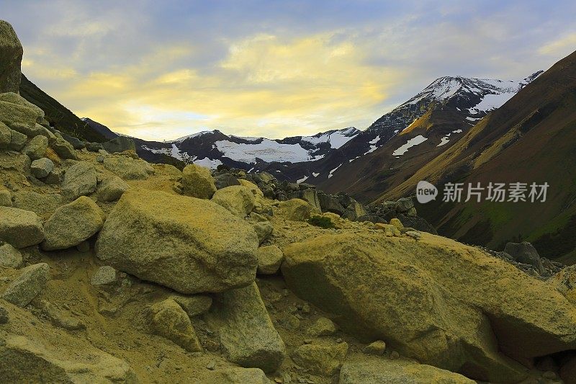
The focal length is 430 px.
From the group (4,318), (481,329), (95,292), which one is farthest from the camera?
(481,329)

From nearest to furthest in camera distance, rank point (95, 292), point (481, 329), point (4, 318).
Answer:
point (4, 318), point (95, 292), point (481, 329)

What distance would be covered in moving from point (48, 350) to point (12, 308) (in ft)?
4.04

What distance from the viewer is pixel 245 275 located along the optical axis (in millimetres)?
9750

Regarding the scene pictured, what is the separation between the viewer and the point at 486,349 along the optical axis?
37.7 feet

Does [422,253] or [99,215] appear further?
[422,253]

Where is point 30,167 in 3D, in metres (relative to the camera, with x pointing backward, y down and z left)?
(-12.38, -0.70, 7.36)

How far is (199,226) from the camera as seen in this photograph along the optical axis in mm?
10078

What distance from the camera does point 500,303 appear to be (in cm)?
1170

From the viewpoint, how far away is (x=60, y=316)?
8.31m

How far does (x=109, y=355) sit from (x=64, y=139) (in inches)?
451

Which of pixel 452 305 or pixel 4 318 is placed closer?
pixel 4 318

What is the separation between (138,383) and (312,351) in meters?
4.33

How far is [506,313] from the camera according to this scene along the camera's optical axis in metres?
11.5

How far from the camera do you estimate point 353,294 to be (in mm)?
11031

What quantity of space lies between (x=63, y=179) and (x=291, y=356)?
8307 millimetres

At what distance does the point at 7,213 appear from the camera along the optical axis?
31.6 ft

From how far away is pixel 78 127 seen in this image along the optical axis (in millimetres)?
63375

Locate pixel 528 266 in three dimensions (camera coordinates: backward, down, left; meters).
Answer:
(-25.27, 4.33, -14.06)

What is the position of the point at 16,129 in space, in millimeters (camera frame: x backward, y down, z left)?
(-13461, -1948, 8431)

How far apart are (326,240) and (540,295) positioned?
19.7 ft

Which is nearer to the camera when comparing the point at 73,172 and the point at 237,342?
the point at 237,342

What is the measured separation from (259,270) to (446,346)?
5.13 m
